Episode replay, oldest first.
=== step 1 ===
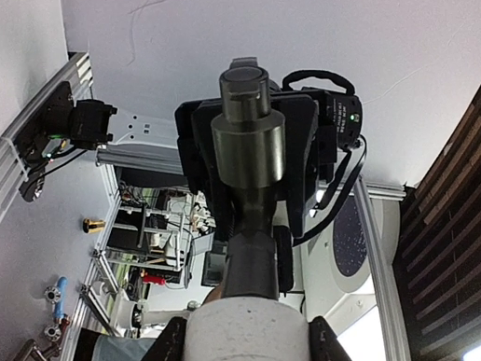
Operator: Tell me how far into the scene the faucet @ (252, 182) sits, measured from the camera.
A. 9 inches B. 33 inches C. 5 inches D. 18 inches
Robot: C
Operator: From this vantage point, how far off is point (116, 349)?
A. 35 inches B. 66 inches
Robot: A
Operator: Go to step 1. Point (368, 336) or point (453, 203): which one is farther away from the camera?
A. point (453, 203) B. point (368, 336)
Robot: B
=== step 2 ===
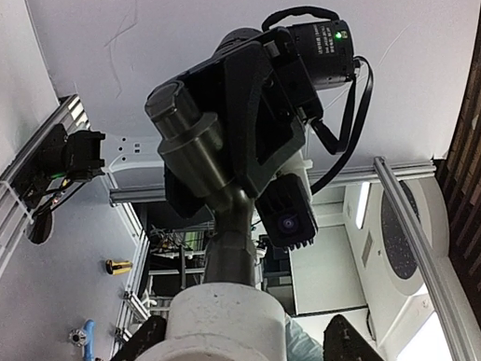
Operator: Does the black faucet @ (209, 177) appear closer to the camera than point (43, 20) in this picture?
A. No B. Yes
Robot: B
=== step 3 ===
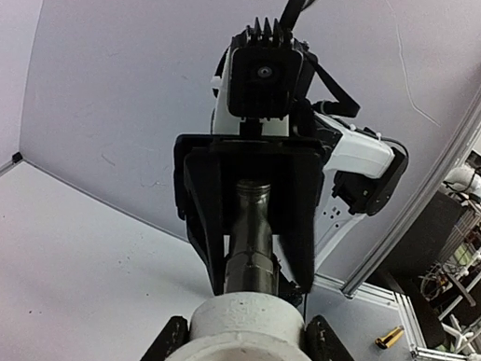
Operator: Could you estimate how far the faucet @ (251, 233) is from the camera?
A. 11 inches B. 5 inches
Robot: B
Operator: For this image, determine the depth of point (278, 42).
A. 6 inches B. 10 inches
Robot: A
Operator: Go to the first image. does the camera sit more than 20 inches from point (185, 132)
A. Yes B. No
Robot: B
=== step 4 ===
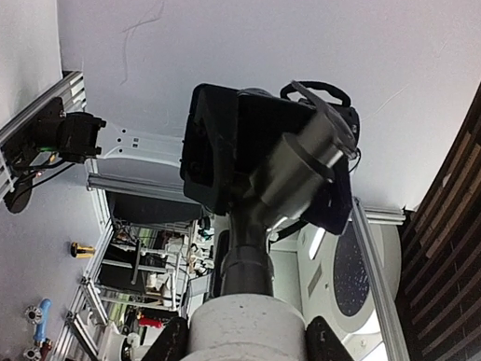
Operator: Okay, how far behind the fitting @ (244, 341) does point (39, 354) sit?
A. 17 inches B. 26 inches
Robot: A
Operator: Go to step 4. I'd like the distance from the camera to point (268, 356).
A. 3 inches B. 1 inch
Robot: A
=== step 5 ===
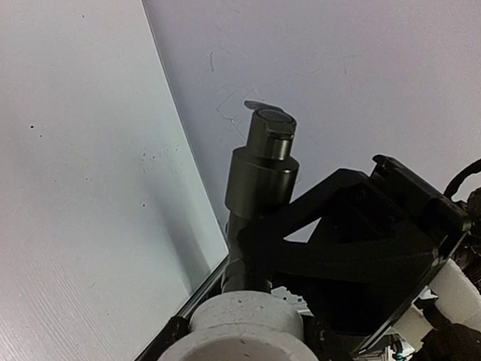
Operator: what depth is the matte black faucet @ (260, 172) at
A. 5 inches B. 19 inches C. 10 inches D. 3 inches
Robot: A
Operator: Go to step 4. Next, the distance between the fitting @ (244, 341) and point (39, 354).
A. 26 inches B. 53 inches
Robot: A
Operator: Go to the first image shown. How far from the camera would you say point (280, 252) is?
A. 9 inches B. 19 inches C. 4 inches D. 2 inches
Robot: A
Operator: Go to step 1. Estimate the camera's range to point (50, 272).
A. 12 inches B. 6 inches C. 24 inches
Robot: C
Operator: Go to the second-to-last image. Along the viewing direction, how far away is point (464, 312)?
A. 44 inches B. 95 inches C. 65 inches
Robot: C
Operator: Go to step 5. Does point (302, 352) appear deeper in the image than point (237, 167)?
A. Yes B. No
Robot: B
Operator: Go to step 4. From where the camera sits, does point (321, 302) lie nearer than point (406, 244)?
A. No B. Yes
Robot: A
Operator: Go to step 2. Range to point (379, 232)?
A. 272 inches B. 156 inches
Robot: B
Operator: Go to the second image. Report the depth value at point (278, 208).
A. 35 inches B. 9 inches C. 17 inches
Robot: B
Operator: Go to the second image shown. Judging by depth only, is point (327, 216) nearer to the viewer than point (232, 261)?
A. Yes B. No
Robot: B
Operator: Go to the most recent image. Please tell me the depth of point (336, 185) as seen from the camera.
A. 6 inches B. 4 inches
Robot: A
